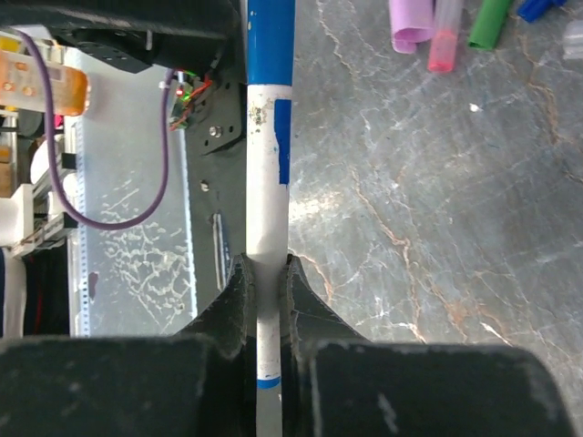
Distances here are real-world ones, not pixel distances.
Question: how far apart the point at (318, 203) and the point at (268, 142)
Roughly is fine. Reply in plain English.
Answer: The real-world distance between the point at (318, 203) and the point at (268, 142) is approximately 16 cm.

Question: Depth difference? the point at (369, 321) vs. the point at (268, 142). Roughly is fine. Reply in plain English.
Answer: The distance from the camera to the point at (369, 321) minus the distance to the point at (268, 142) comes out to 12 cm.

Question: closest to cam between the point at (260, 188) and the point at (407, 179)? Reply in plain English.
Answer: Of the point at (260, 188) and the point at (407, 179), nearest the camera position is the point at (260, 188).

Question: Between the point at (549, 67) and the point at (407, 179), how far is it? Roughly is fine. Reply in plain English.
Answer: The real-world distance between the point at (407, 179) and the point at (549, 67) is approximately 8 cm.

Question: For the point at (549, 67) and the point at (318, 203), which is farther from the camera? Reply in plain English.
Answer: Of the point at (549, 67) and the point at (318, 203), the one with the larger depth is the point at (318, 203).

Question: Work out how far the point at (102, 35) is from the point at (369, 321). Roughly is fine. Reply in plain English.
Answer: A string stretched from the point at (102, 35) to the point at (369, 321) would measure 26 cm.

